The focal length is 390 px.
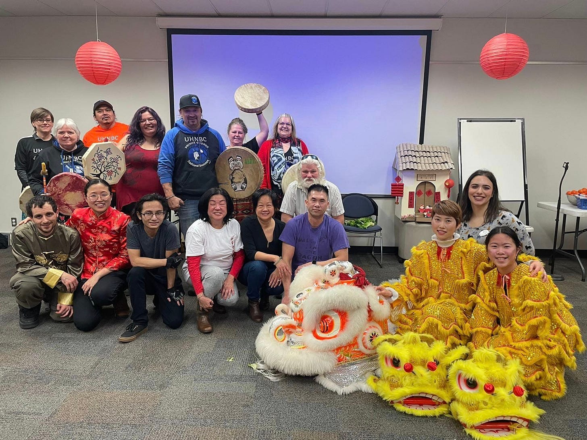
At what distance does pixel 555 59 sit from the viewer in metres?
4.71

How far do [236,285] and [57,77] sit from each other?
3880mm

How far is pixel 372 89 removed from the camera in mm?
4789

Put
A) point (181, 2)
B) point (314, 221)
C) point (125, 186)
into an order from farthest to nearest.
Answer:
point (181, 2) > point (125, 186) > point (314, 221)

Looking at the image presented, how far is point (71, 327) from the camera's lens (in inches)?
114

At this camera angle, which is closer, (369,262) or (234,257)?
(234,257)

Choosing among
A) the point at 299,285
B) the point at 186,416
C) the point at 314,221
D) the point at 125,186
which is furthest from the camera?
the point at 125,186

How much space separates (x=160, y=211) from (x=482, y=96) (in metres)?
4.12

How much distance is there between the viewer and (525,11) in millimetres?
4410

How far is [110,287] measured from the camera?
286 centimetres

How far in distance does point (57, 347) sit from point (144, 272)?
71cm

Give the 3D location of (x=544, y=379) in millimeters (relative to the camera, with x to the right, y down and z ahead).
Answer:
(1283, 818, 2006)

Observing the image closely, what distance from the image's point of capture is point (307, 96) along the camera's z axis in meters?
4.83

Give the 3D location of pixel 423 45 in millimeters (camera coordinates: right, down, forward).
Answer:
(1546, -2080, 4680)

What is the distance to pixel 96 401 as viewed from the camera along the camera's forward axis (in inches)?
79.3

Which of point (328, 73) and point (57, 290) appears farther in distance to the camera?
point (328, 73)

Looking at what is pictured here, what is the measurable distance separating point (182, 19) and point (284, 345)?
13.4 ft

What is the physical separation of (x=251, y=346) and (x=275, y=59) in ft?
11.5

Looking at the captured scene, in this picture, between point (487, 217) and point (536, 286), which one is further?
point (487, 217)

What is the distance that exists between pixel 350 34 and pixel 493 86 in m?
1.86

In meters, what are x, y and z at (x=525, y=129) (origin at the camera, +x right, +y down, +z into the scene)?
(2.85, -1.11, 4.81)

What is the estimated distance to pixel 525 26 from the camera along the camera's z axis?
466cm

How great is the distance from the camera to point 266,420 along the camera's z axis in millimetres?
1879
